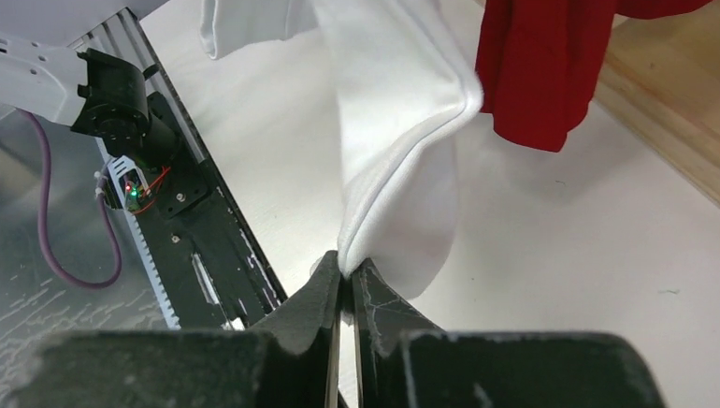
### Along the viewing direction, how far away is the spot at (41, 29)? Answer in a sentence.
From the lens, the spot at (41, 29) is about 0.628 m away.

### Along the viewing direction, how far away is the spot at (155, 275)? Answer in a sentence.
From the lens, the spot at (155, 275) is about 0.479 m away.

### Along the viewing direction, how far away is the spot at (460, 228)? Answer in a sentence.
From the lens, the spot at (460, 228) is about 0.425 m away.

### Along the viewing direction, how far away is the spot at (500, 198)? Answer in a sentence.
From the lens, the spot at (500, 198) is about 0.427 m away.

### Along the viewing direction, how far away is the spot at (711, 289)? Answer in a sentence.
From the lens, the spot at (711, 289) is about 0.363 m away.

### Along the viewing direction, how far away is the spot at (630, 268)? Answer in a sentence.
From the lens, the spot at (630, 268) is about 0.381 m away.

